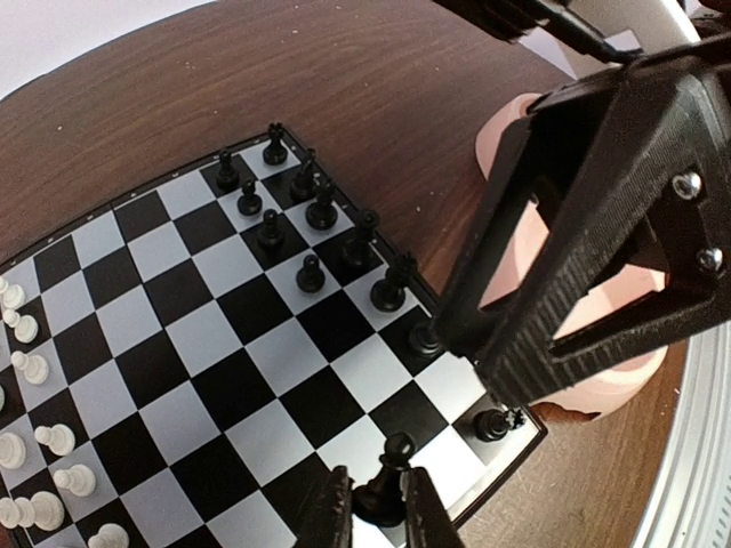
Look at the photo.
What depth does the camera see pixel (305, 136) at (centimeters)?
Depth: 29 cm.
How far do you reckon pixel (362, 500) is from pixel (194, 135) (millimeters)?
About 291 mm, straight-line.
